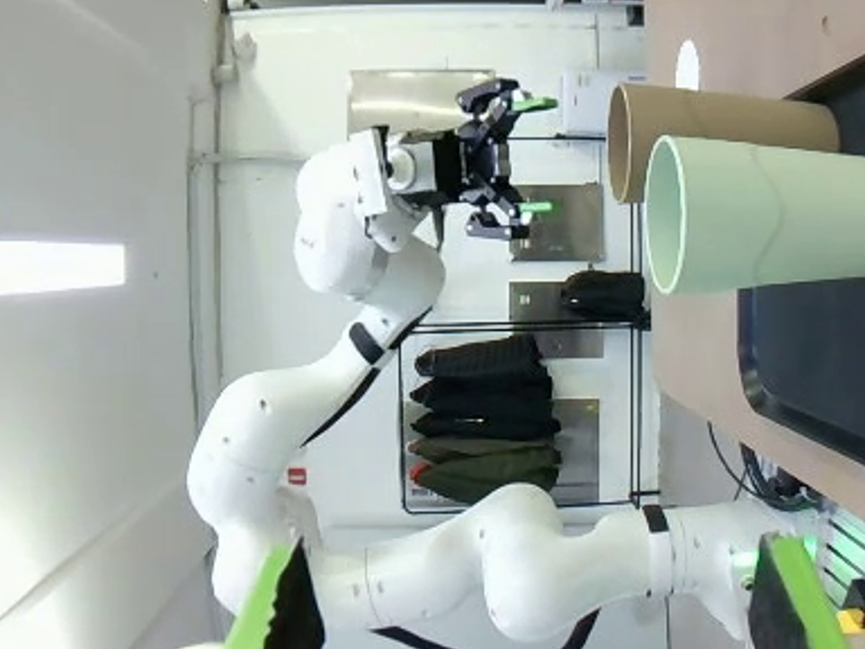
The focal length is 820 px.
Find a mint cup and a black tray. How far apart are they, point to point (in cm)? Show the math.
Mint cup: pixel (742, 215), depth ≈ 39.7 cm
Black tray: pixel (841, 359), depth ≈ 55.2 cm
Difference across the image ≈ 14.3 cm
Depth difference = 55.2 − 39.7 = 15.5 cm
Total distance = √(difference across the image² + depth difference²) = √(14.3² + 15.5²) = 21.1 cm
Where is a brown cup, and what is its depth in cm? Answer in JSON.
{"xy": [647, 113], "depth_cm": 52.2}
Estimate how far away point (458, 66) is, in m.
4.432
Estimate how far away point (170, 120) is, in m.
3.929
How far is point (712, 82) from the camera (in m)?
0.827
